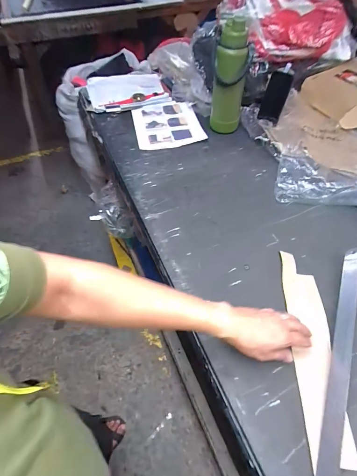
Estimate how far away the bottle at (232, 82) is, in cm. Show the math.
Endpoints: (235, 16), (224, 134)
Physical size ≈ 34.0 cm
Size in pixels = √((235 - 224)² + (134 - 16)²) = 119 px
Focal length ≈ 280 px
Distance = focal length × physical size / size in pixels = 280 × 34.0 / 119 = 80.0 cm
